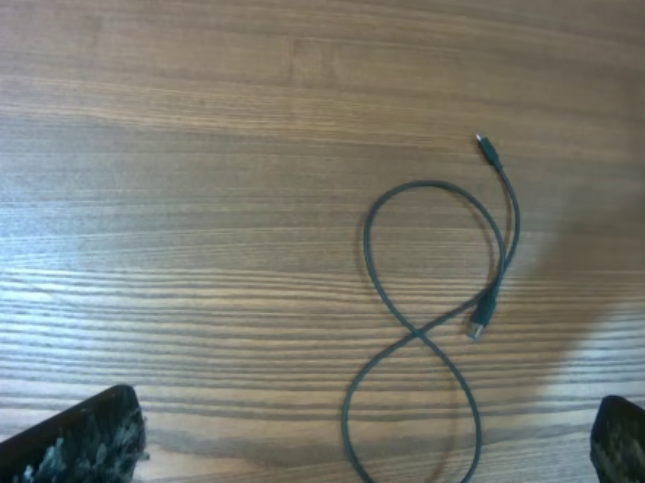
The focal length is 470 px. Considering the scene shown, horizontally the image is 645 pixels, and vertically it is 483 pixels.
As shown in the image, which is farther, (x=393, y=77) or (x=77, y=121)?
(x=393, y=77)

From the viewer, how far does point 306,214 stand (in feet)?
1.33

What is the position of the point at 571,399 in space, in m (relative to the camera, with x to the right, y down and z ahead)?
(0.222, 0.141, 0.396)

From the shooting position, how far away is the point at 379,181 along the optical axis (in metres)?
0.42

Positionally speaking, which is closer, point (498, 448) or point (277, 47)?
point (498, 448)

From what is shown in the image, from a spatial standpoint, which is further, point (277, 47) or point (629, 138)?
point (629, 138)

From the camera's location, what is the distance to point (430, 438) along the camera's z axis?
37.3cm

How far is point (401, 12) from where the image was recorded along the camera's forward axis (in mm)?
472

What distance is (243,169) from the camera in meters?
0.41

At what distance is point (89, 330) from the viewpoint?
36.3cm

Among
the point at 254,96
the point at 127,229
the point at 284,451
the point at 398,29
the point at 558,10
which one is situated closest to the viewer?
the point at 284,451

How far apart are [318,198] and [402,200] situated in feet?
0.25

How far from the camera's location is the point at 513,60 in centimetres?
47.7

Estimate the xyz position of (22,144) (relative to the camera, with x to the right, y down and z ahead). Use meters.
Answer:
(-0.230, -0.075, 0.390)

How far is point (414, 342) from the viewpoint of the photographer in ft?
1.28

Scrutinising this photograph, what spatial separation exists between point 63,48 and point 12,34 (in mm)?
39

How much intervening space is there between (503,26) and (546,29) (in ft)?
0.17

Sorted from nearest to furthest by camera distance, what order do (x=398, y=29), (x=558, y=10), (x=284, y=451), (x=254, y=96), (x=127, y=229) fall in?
1. (x=284, y=451)
2. (x=127, y=229)
3. (x=254, y=96)
4. (x=398, y=29)
5. (x=558, y=10)

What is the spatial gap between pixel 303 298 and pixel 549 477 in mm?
258

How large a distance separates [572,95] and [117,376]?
500 mm

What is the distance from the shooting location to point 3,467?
6.6 centimetres

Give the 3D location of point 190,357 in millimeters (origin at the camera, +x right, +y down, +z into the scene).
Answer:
(-99, 87, 367)

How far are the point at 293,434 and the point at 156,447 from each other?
0.10m
